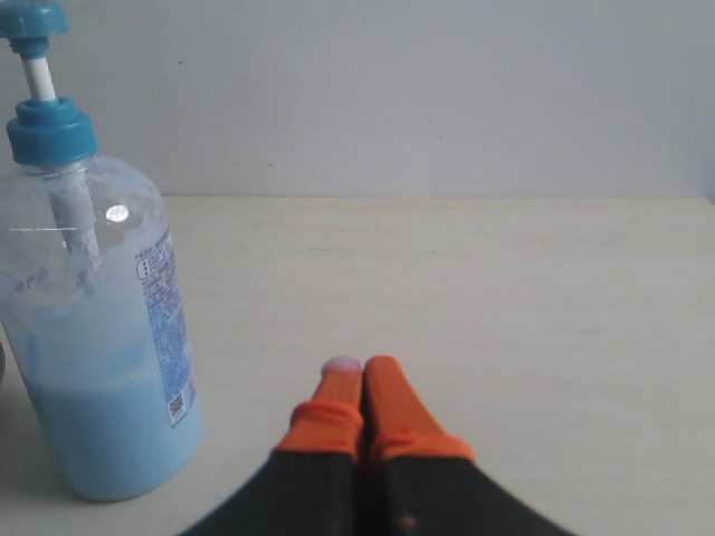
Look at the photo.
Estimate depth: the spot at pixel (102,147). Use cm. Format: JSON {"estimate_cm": 70}
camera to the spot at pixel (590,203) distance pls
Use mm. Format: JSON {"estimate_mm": 693}
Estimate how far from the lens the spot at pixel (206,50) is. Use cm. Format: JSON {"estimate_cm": 63}
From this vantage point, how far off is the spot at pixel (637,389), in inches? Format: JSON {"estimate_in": 16}
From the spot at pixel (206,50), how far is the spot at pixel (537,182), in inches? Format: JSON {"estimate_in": 17}
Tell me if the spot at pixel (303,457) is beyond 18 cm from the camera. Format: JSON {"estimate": false}
